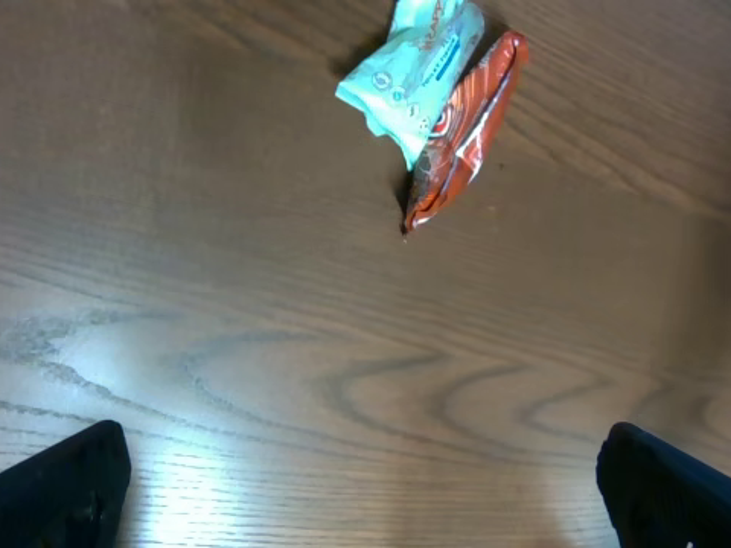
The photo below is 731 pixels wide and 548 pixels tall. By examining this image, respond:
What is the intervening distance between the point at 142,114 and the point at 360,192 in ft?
0.512

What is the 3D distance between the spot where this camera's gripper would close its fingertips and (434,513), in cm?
38.9

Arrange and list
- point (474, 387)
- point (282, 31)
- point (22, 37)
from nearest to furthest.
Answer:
point (22, 37) < point (282, 31) < point (474, 387)

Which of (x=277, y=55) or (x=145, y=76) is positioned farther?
(x=277, y=55)

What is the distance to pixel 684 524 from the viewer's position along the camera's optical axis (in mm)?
71

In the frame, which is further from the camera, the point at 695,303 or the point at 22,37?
the point at 695,303

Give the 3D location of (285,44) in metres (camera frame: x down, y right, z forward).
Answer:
(-0.158, -0.055, 0.339)

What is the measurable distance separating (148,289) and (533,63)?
1.153 feet

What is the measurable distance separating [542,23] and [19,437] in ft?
1.623

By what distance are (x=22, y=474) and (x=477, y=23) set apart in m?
0.379

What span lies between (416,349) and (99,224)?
250 mm

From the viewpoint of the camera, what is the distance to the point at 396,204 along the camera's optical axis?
384mm

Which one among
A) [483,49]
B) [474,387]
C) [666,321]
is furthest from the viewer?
[666,321]

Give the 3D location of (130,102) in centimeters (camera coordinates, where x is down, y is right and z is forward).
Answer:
(-10.9, -14.9, 31.0)

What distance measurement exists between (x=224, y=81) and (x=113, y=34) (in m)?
0.070

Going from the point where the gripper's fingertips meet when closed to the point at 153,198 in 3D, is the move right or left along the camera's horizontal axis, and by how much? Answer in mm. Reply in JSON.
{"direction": "left", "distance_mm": 138}

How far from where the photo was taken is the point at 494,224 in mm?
419

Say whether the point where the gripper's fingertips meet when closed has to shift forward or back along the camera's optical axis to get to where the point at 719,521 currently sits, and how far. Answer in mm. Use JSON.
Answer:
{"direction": "back", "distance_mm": 31}

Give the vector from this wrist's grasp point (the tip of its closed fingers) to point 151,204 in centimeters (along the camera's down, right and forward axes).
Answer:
(-7.9, -13.9, 22.7)

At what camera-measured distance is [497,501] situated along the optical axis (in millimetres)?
458

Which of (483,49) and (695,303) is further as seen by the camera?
(695,303)

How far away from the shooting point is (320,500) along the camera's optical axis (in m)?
0.394

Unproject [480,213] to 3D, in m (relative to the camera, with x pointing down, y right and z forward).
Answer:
(-0.050, 0.095, 0.412)

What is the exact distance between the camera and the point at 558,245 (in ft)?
1.461

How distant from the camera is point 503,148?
16.23 inches

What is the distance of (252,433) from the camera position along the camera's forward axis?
36.7 cm

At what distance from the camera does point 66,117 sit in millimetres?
299
